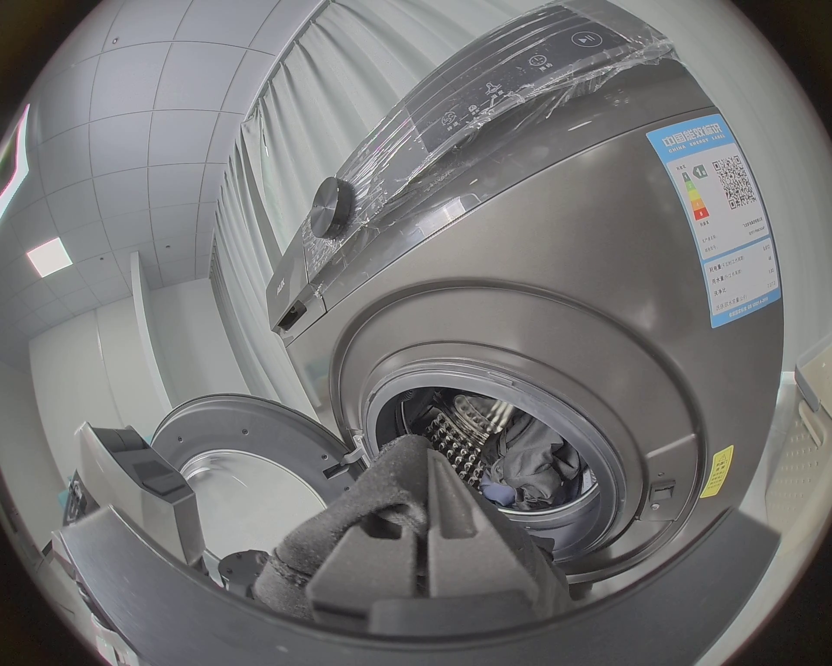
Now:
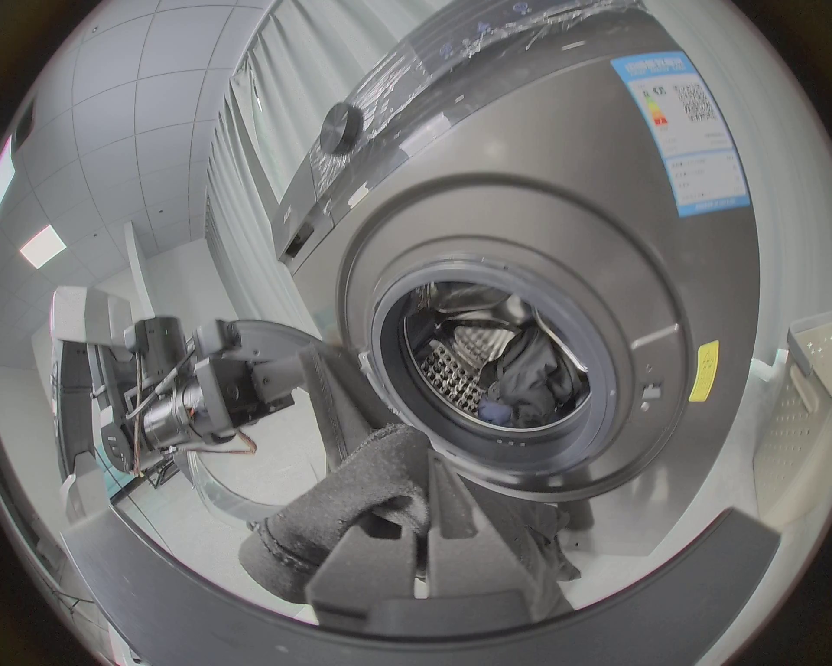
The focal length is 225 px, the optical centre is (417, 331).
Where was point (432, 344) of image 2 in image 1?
[431, 412]
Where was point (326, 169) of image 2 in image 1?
[318, 251]
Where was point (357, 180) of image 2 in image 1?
[350, 268]
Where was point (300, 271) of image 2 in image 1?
[294, 345]
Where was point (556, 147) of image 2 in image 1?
[570, 250]
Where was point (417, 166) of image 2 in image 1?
[413, 263]
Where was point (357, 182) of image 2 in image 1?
[350, 270]
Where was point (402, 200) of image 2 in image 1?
[396, 296]
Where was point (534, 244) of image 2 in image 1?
[541, 355]
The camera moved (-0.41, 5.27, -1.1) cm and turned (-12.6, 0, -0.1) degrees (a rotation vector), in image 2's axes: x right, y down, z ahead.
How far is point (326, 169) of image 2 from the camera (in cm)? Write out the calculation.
Match in image 1: (318, 251)
Lens distortion: too large to triangulate
Depth ≈ 21.8 cm
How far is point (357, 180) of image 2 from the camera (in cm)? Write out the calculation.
Match in image 1: (350, 268)
Lens distortion: too large to triangulate
Depth ≈ 20.6 cm
